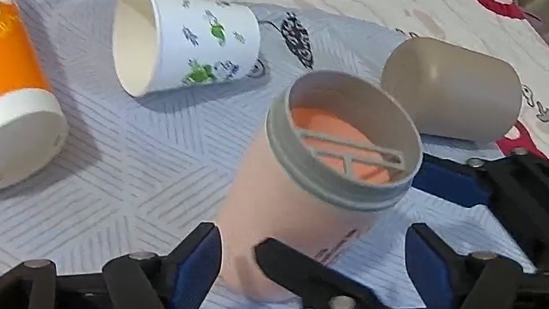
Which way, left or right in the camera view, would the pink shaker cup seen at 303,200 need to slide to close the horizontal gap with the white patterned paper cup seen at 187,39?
left
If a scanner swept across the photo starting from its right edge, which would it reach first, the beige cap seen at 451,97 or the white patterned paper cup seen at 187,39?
the beige cap
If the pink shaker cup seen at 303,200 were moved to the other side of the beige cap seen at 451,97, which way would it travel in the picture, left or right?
right
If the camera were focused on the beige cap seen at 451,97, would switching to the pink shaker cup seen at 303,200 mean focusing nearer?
yes
